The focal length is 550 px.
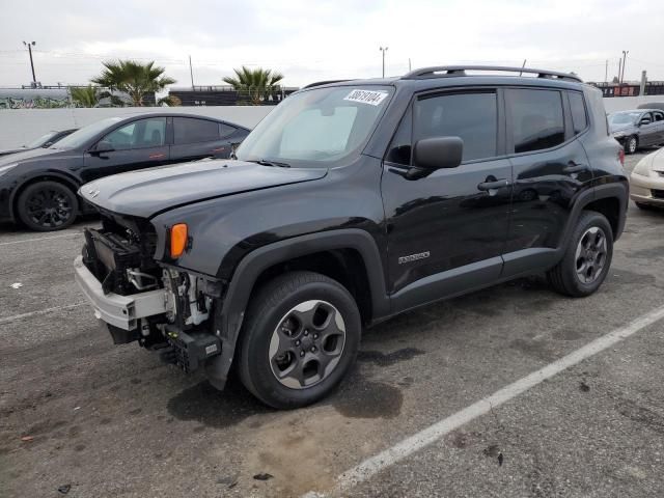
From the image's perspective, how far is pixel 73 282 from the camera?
5.43 m

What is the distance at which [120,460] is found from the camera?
2639 mm

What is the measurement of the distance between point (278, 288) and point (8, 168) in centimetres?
633

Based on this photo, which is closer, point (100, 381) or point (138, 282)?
point (138, 282)

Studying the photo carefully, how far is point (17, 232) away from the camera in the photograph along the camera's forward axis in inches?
311

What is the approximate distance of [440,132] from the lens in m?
3.56

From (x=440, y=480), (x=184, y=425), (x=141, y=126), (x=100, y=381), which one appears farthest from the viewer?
(x=141, y=126)

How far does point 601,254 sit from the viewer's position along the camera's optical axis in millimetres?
4785

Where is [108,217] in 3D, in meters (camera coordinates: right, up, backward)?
(-1.25, 0.18, -3.08)

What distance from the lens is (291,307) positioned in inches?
112

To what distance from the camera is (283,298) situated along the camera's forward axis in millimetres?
2818

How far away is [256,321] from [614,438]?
1.86 m

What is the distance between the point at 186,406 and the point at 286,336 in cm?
75

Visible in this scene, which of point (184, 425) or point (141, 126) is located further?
point (141, 126)

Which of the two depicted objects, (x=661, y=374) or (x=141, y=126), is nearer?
(x=661, y=374)

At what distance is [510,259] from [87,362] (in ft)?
9.96

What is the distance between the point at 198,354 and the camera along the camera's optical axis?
2.66m

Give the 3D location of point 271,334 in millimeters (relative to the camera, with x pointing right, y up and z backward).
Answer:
(-309, -435, -2807)

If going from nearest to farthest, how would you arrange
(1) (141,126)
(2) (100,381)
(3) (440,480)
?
1. (3) (440,480)
2. (2) (100,381)
3. (1) (141,126)

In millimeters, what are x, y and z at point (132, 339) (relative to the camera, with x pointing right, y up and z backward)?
(-1049, -477, -2900)

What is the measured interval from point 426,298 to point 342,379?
765mm

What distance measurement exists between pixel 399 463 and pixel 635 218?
7.17m

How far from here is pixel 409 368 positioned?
11.5ft
